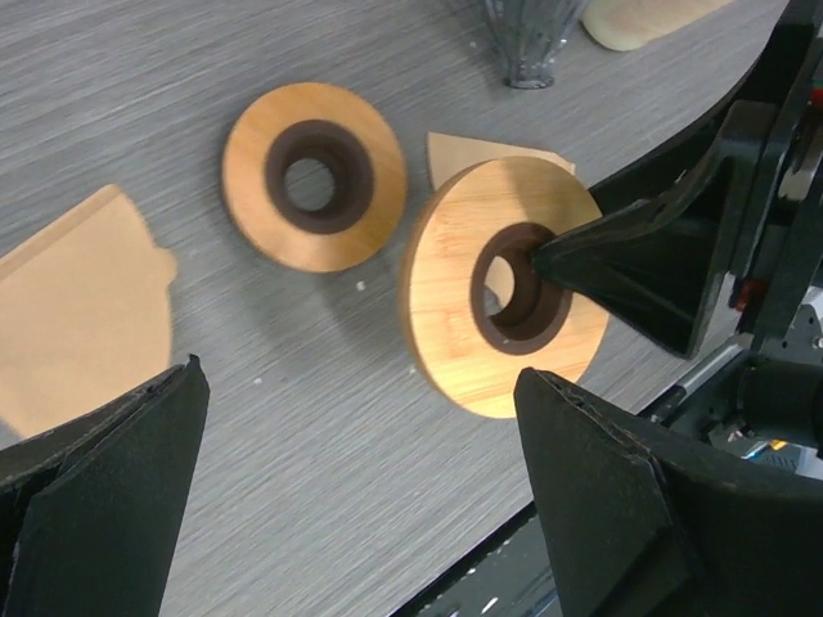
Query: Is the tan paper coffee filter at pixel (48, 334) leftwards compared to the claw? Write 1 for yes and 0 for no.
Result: 1
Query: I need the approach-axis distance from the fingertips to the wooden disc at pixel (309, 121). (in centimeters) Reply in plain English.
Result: 18.1 cm forward.
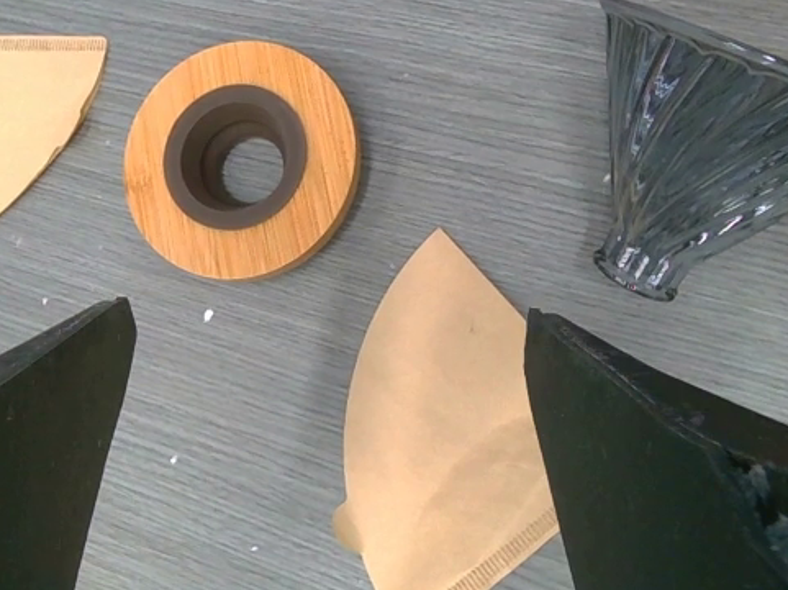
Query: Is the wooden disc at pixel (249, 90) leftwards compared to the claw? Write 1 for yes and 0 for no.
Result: 1
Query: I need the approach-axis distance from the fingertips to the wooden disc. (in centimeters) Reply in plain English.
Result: 15.1 cm forward.
